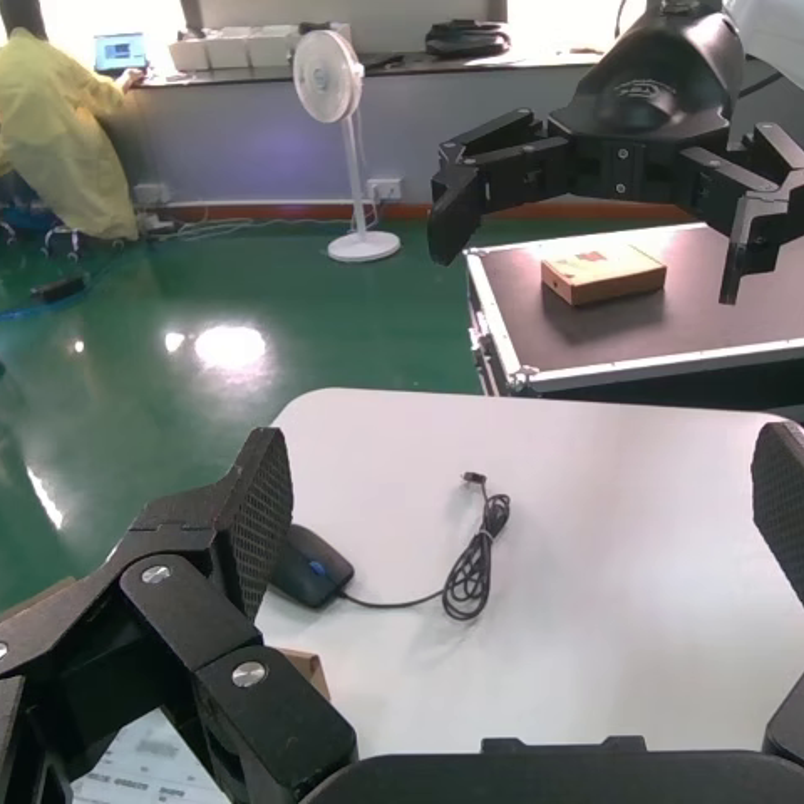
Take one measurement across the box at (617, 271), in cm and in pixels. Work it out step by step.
Physical span ≈ 28.8 cm
Endpoints: (547, 284), (662, 263)
Span in pixels = √((662 - 547)² + (284 - 263)²) = 117 px
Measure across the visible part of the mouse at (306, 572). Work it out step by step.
Physical span ≈ 5.7 cm
Endpoints: (290, 598), (327, 542)
Span in pixels = √((327 - 290)² + (598 - 542)²) = 67 px
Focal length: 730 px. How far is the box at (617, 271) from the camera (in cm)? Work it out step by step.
Distance = focal length × physical span / span in pixels = 730 × 28.8 / 117 = 179.7 cm
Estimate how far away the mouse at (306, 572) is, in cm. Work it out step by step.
Distance = focal length × physical span / span in pixels = 730 × 5.7 / 67 = 62.1 cm
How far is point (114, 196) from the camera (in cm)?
350.4
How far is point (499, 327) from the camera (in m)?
1.584
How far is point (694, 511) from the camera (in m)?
0.677
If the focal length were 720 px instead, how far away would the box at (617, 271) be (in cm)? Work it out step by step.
Distance = focal length × physical span / span in pixels = 720 × 28.8 / 117 = 177.2 cm
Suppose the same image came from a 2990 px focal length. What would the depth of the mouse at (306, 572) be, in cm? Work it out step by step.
Distance = focal length × physical span / span in pixels = 2990 × 5.7 / 67 = 254.4 cm
